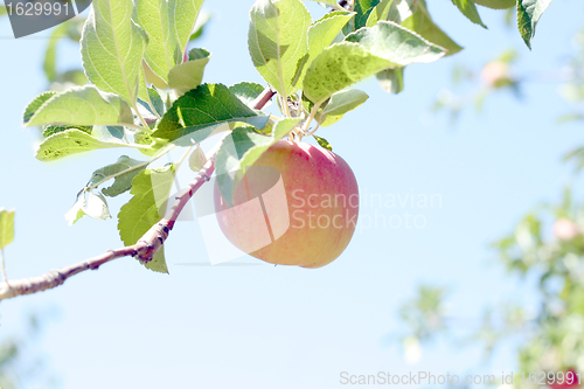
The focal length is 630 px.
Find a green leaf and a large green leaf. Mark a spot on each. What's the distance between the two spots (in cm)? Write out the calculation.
Green leaf: at (366, 58), depth ≈ 26.5 cm
Large green leaf: at (204, 115), depth ≈ 29.6 cm
Gap in the image plane ≈ 7.5 cm
Depth gap = 29.6 − 26.5 = 3.1 cm
Total distance = √(gap in the image plane² + depth gap²) = √(7.5² + 3.1²) = 8.1 cm
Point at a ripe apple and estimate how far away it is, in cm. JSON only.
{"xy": [292, 206], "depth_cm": 35.6}
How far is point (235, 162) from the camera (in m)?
0.26
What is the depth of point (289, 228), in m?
0.36
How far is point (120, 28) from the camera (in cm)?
29.6
